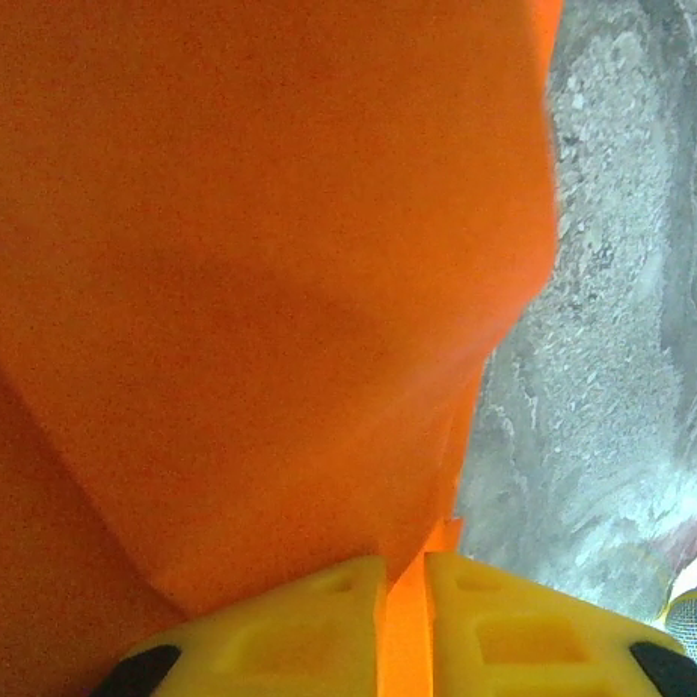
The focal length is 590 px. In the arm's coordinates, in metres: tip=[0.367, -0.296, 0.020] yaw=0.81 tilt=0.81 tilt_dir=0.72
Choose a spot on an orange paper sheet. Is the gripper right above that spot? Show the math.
Orange paper sheet: at (236, 272)
Spot straight below the gripper: (391, 578)
Error right in the image ≈ -0.019 m
Error up in the image ≈ 0.056 m
Image right, in the arm's axes = (cos(yaw), sin(yaw)) = (cos(0.81), sin(0.81)) = (0.689, 0.724)
Image up, in the arm's axes = (-sin(yaw), cos(yaw)) = (-0.724, 0.689)
Move = error right * image right + error up * image up = -0.019 * (0.689, 0.724) + 0.056 * (-0.724, 0.689) = (-0.054, 0.025) m
Target = tip + move = (0.367, -0.296) + (-0.054, 0.025) = (0.313, -0.271) m
Length of the move = sqrt((-0.054)^2 + 0.025^2) = 0.060 m
Lined up (within 0.02 m)? 0.060 >= 0.02, so no
